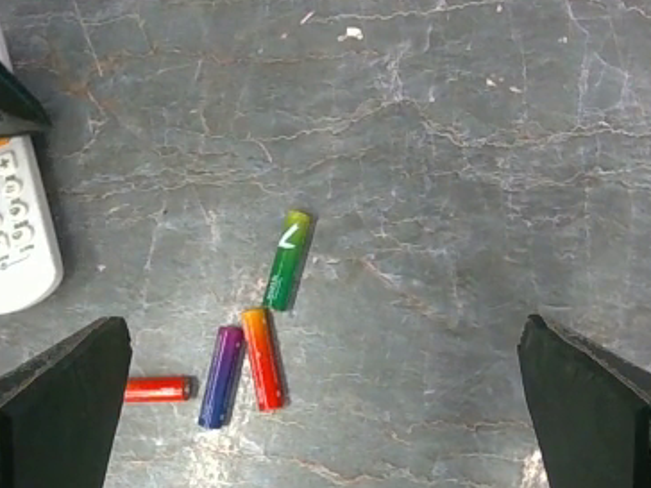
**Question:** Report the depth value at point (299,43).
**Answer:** 31.5 centimetres

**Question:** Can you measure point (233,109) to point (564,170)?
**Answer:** 14.6 centimetres

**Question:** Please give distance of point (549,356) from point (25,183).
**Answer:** 25.5 centimetres

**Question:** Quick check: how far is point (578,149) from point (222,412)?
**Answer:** 18.4 centimetres

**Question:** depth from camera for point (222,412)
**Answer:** 29.7 centimetres

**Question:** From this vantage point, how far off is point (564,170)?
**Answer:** 28.4 centimetres

